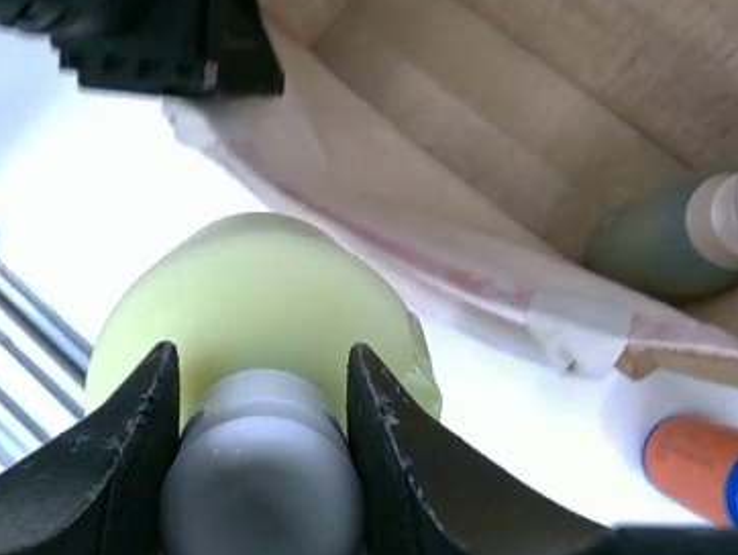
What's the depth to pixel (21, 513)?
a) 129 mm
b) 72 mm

b

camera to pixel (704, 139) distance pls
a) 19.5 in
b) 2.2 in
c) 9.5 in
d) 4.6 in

a

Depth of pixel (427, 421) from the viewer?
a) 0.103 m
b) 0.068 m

a

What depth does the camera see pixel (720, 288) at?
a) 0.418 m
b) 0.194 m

a

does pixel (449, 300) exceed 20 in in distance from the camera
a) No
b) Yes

a

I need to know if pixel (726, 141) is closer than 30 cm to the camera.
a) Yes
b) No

b

